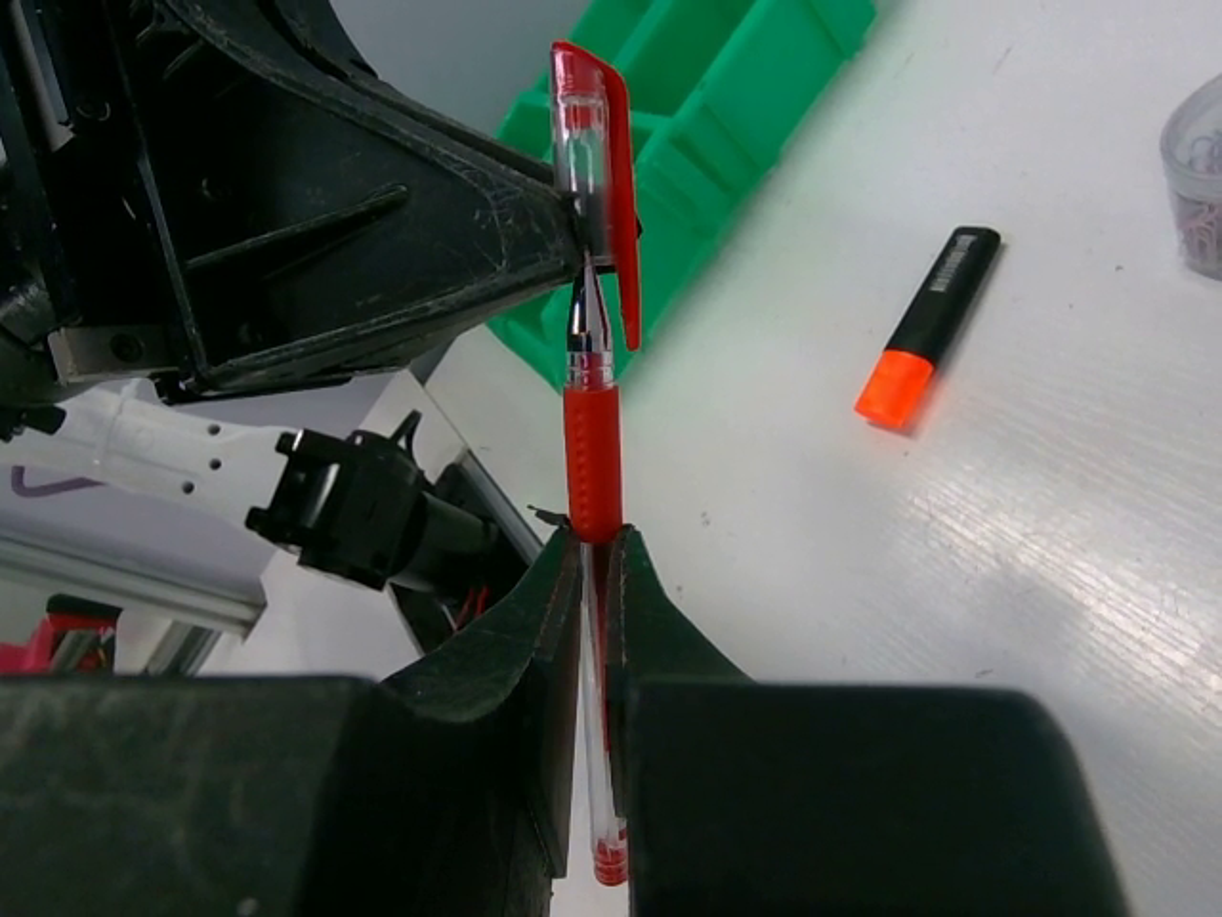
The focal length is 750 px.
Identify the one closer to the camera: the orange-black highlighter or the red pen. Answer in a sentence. In the comparison between the orange-black highlighter and the red pen, the closer to the camera is the red pen.
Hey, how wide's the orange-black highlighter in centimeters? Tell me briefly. The orange-black highlighter is roughly 2.5 centimetres across.
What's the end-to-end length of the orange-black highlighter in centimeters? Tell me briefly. At its longest, the orange-black highlighter measures roughly 10.6 centimetres.
